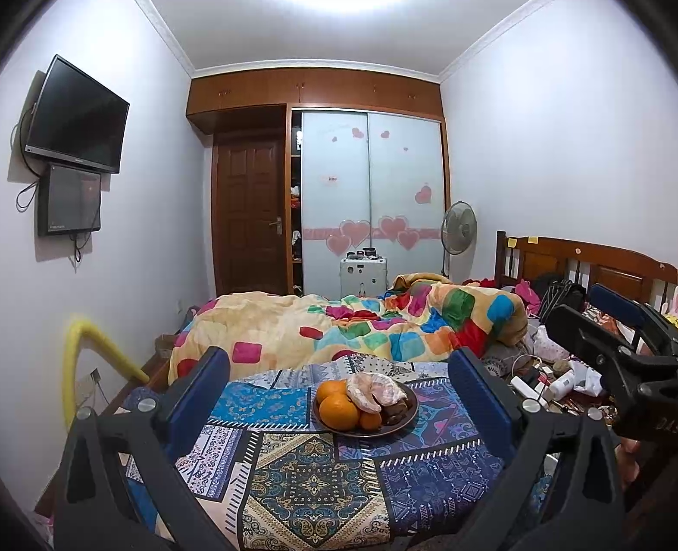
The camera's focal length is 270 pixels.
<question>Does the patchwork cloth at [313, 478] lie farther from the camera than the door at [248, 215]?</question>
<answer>No.</answer>
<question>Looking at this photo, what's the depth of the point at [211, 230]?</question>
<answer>8.9ft.</answer>
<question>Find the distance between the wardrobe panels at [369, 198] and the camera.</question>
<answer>7.6ft.</answer>
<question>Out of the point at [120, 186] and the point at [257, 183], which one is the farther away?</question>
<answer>The point at [257, 183].</answer>
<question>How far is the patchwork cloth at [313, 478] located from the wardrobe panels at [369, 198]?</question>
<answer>7.4ft.</answer>
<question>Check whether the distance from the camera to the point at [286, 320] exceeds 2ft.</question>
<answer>Yes.</answer>
